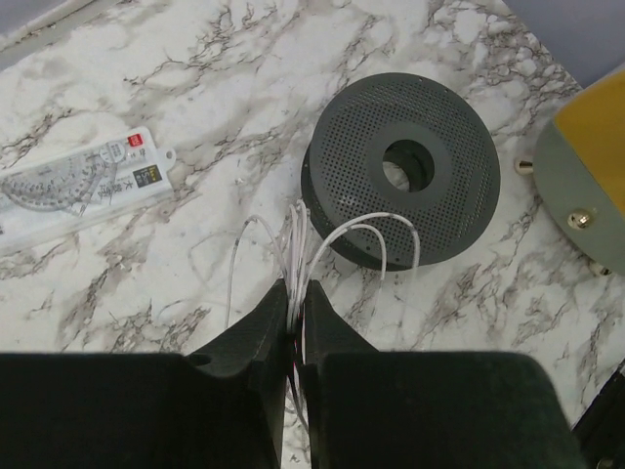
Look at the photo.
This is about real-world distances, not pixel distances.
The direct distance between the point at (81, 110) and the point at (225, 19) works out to 19 cm.
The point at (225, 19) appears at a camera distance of 45 cm.
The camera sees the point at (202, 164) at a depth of 41 cm.
